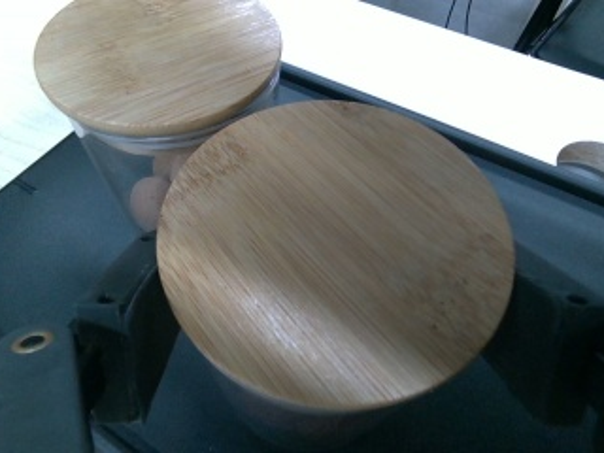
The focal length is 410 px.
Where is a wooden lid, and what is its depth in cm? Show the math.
Location: (336, 248)
Endpoints: (159, 256), (512, 256)
Apparent size = 512 - 159 = 353 px
Real size ≈ 5.3 cm
Depth = focal length · real size / apparent size = 410 · 5.3 / 353 = 6.2 cm
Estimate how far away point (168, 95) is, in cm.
10.2
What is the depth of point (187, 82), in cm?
10.5
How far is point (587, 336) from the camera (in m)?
0.065
